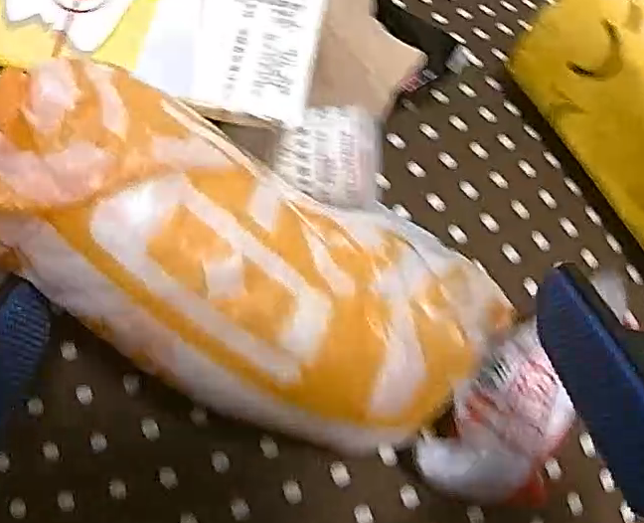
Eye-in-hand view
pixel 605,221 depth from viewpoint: 18.0 centimetres
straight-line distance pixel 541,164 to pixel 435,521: 11.4 centimetres
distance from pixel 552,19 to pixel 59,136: 15.4 centimetres
